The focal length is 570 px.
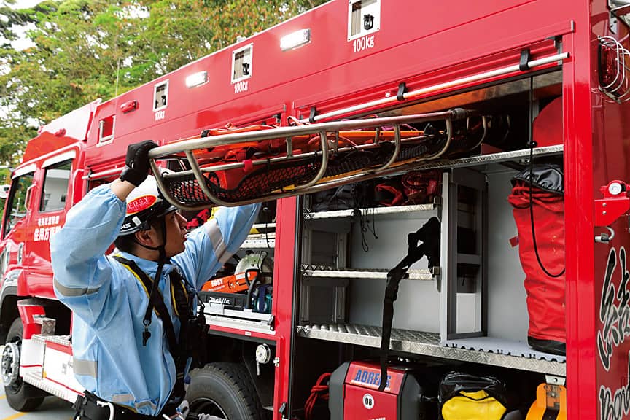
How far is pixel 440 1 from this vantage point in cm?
276

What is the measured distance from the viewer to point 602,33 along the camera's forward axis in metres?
2.30

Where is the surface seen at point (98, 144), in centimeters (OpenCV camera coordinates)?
(-216, -66, 566)

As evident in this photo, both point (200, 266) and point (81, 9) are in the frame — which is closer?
point (200, 266)

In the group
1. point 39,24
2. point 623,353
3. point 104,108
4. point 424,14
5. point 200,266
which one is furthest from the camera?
point 39,24

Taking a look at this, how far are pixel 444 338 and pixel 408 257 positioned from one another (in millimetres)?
455

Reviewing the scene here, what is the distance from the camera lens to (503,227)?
3.49 meters

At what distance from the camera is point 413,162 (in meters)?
2.89

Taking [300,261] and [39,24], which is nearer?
[300,261]

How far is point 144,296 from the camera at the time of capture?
271 cm

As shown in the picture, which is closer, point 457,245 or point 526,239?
point 526,239

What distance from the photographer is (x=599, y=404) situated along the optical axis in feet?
6.89

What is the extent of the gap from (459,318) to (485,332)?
6.8 inches

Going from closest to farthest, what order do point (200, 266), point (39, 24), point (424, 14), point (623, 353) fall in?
point (623, 353) < point (424, 14) < point (200, 266) < point (39, 24)

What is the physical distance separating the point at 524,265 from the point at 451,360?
88 cm

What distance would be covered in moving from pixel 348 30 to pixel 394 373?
6.24 ft

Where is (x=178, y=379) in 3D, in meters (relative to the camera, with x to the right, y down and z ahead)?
(-0.69, 0.85, 2.85)

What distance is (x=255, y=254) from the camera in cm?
443

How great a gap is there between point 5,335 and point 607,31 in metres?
7.66

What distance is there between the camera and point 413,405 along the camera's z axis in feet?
9.33

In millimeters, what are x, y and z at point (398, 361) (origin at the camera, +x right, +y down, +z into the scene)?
(473, 856, 3201)

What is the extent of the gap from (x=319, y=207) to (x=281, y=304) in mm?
642

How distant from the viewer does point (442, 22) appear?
2738 millimetres
